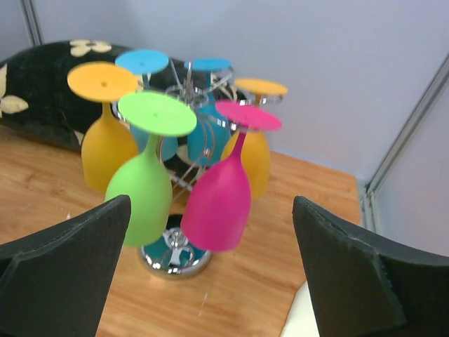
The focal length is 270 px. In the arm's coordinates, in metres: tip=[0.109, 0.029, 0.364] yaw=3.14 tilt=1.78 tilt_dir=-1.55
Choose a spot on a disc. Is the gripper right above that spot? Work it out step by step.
Disc: pixel (95, 81)
Where the gripper would land: below the image
Gap right in the image ≈ -0.137 m
Gap up in the image ≈ 0.203 m
Image right, in the arm's axes = (cos(yaw), sin(yaw)) = (cos(3.14), sin(3.14)) = (-1.000, 0.002)
Image up, in the arm's axes = (-sin(yaw), cos(yaw)) = (-0.002, -1.000)
Move = gap right · image right + gap up · image up = -0.137 · (-1.000, 0.002) + 0.203 · (-0.002, -1.000) = (0.137, -0.203) m
New position = tip + move = (0.109, 0.029) + (0.137, -0.203) = (0.246, -0.174) m
Length of the move = √(0.137² + (-0.203)²) = 0.245 m
Lined up (within 0.02 m)? 0.245 ≥ 0.02, so no
